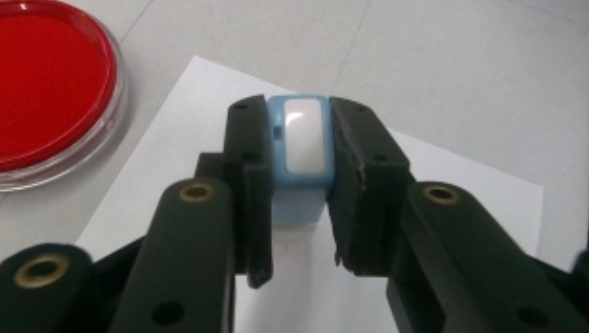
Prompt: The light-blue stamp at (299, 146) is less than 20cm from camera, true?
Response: yes

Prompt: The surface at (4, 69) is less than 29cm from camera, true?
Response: yes

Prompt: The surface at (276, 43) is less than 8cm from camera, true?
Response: no

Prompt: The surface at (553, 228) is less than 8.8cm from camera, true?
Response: no

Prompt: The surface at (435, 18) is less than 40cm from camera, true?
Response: yes

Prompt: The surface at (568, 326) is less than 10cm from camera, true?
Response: yes

